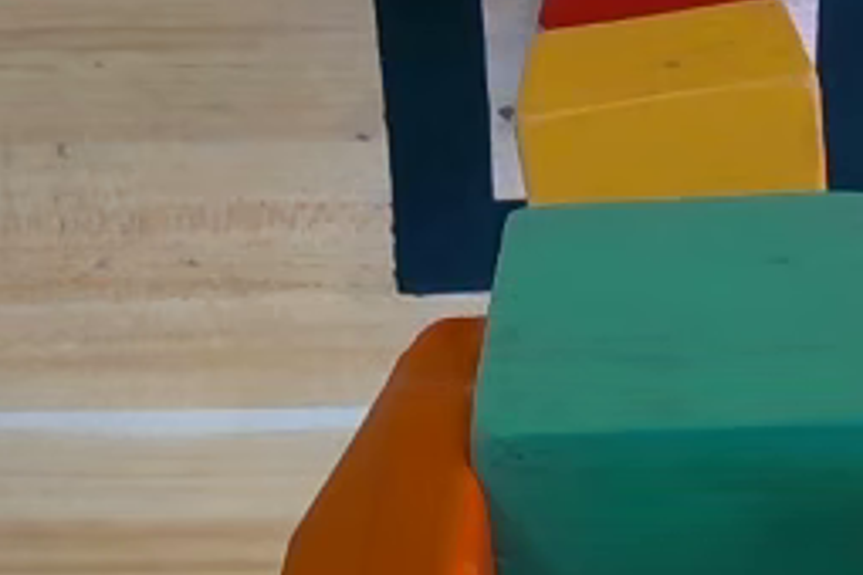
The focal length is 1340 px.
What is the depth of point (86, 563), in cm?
30.1
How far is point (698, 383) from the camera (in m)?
0.114
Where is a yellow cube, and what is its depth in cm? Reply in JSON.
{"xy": [675, 106], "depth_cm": 17.0}
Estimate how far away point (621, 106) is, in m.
0.170
